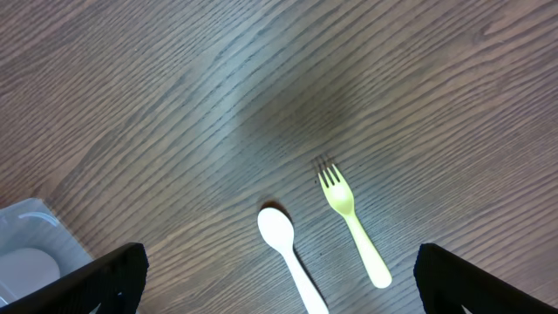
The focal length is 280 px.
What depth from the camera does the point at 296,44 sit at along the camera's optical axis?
0.249 m

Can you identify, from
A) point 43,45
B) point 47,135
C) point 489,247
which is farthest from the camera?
point 489,247

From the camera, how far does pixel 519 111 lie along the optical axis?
0.264m

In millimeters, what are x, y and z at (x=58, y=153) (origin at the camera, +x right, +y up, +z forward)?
(-216, 2, 278)

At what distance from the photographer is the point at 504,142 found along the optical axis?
272mm

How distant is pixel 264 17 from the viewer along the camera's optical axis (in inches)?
9.56

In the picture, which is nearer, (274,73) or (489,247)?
(274,73)

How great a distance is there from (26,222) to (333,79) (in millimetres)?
349

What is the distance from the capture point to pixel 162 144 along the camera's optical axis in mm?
274

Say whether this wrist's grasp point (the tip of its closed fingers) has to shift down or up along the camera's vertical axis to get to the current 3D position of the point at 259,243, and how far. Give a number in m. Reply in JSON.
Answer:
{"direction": "down", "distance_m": 0.060}

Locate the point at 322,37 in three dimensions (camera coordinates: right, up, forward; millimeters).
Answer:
(40, 104, 247)

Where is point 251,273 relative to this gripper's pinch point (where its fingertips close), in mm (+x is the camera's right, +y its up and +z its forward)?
(-28, -96, 219)

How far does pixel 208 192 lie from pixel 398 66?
0.712 ft

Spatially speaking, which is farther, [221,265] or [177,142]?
[221,265]

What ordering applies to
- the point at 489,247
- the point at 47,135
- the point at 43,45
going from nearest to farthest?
the point at 43,45 → the point at 47,135 → the point at 489,247

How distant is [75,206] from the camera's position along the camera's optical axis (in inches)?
11.55

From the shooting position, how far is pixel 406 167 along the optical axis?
0.918 feet

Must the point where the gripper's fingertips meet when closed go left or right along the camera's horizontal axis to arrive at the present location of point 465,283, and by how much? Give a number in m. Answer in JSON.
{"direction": "right", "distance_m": 0.046}

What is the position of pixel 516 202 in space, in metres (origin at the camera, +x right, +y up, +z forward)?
(0.248, -0.049, 0.290)

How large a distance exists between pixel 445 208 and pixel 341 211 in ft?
0.363

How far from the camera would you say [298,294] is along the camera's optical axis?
321 mm

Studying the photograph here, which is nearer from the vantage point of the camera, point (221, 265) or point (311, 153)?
point (311, 153)

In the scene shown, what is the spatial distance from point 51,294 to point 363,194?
0.265 m

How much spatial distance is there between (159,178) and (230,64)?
5.25 inches

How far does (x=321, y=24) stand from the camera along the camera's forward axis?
0.244 meters

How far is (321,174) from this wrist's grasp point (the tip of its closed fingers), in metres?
0.193

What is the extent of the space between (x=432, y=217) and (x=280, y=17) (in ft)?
0.819
